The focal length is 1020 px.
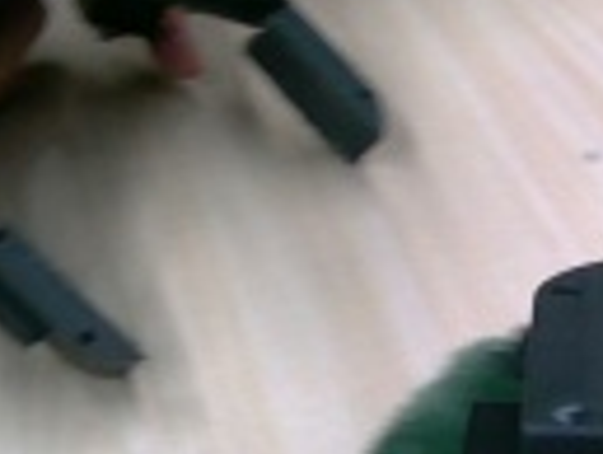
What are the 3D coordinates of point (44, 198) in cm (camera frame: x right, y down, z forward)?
(-6.6, -0.7, 30.4)

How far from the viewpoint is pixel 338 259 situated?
260 mm

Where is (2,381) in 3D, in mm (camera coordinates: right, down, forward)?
(-67, 36, 260)

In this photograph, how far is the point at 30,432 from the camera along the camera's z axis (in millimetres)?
248

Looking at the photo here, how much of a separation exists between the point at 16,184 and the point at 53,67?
0.175ft

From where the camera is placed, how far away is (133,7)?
0.945 ft

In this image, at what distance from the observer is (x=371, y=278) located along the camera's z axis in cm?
25.2

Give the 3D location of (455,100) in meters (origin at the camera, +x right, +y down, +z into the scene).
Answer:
(0.044, -0.036, 0.290)

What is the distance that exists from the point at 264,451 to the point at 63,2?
205 mm

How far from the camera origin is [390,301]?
0.806 feet

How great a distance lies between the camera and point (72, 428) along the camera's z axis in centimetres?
24.5

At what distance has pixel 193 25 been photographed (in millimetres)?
348

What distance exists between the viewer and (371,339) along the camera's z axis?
23.9cm

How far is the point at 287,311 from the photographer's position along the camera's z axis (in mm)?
252
